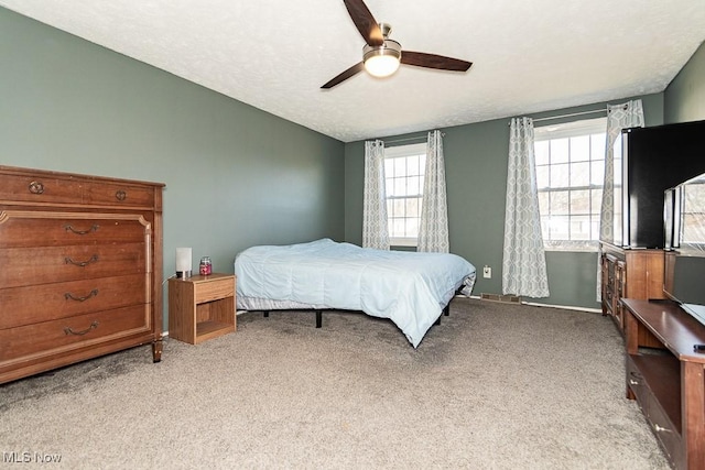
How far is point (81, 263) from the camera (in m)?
2.046
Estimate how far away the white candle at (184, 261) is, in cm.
302.7
